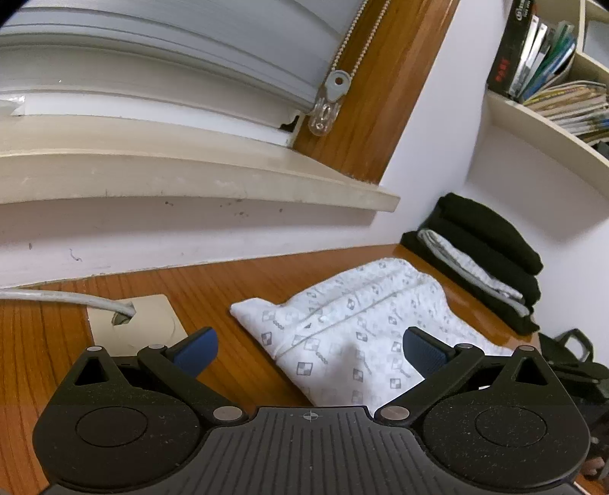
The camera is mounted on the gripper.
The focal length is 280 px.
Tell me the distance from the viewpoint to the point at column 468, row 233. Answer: It's 585 mm away.
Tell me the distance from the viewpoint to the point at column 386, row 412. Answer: It's 61 mm away.
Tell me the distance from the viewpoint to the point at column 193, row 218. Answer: It's 224 mm away.
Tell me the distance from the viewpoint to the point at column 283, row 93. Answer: It's 281 mm away.
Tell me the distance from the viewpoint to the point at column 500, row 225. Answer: It's 585 mm away.
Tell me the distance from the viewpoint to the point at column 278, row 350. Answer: It's 191 mm away.
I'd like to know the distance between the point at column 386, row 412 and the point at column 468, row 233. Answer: Approximately 633 mm.
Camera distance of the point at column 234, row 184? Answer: The point at column 234, row 184 sits about 189 mm away.
